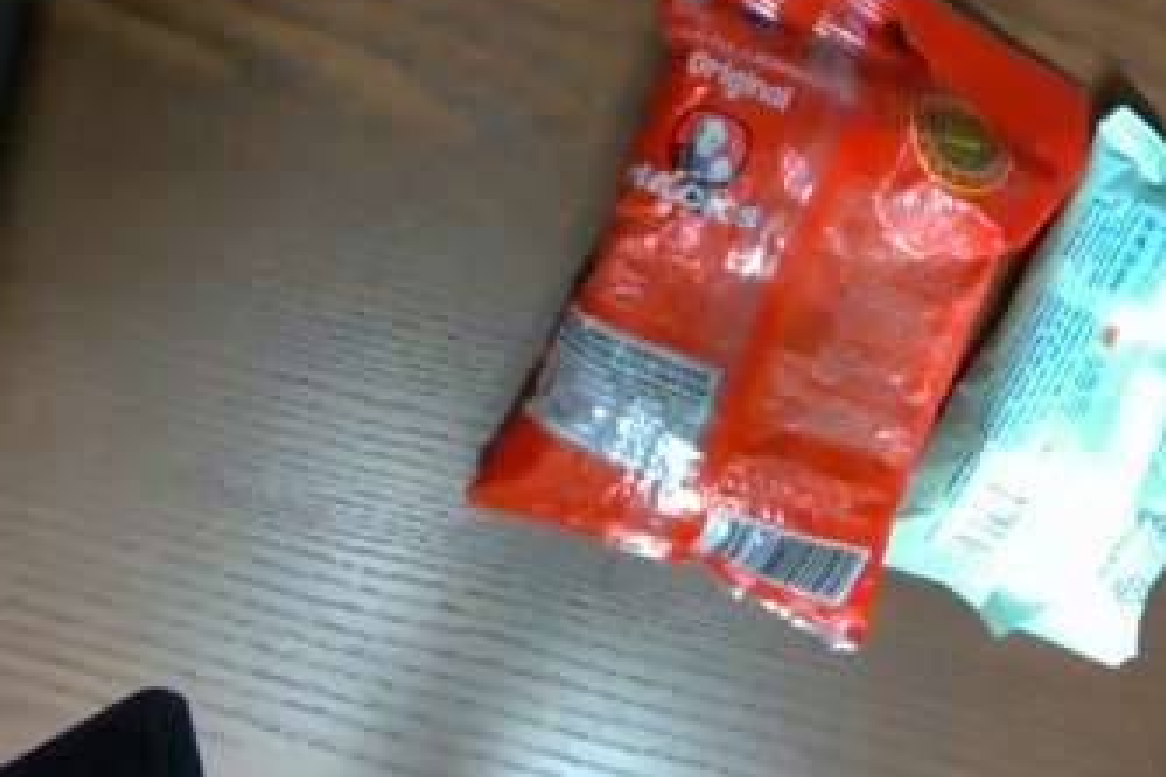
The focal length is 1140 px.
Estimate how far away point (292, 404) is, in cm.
29.6
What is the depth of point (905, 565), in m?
0.308
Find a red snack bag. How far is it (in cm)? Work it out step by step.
Position in the image: (863, 141)
Endpoints: (621, 189), (971, 323)
Apparent size = √((971 - 621)² + (323 - 189)²) = 375 px
Physical size ≈ 8.9 cm
Distance = focal length · physical size / apparent size = 1140 · 8.9 / 375 = 27.1 cm
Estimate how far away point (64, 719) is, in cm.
31.0
